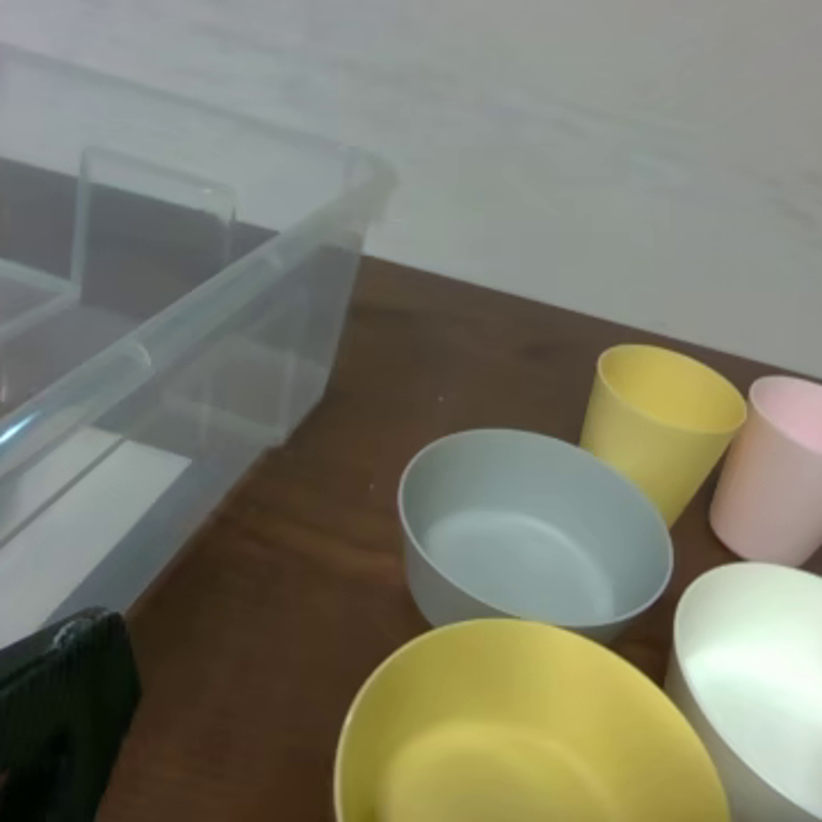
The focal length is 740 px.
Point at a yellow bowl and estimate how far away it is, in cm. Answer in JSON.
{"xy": [508, 729], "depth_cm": 27.0}
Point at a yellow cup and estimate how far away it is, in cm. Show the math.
Position in the image: (633, 441)
Opposite edges: (597, 380), (714, 464)
Span in pixels = √((714 - 597)² + (464 - 380)²) = 144 px
Physical span ≈ 6.8 cm
Distance = focal length × physical span / span in pixels = 740 × 6.8 / 144 = 34.9 cm
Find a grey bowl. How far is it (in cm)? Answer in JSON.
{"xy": [537, 540], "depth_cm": 36.6}
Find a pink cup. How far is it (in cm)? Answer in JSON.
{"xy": [811, 455], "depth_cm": 34.2}
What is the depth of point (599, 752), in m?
0.259
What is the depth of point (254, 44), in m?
0.543
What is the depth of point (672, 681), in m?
0.284
